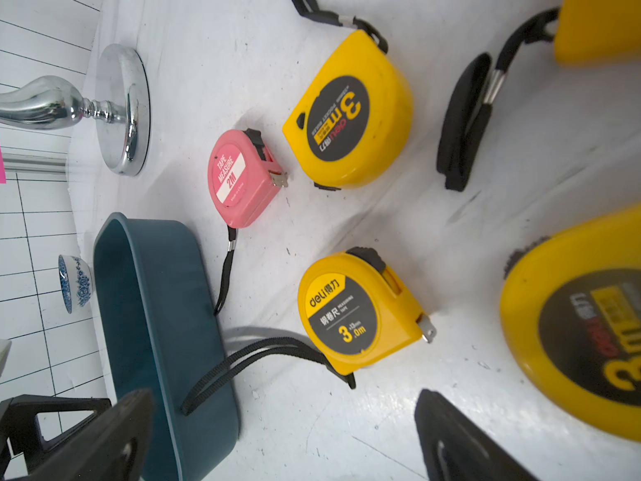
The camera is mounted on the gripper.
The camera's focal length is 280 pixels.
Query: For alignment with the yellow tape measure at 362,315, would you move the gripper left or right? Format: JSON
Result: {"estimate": "right"}
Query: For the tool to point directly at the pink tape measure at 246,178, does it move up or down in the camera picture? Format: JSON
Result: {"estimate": "up"}
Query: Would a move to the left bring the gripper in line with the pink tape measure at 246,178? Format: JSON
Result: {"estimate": true}
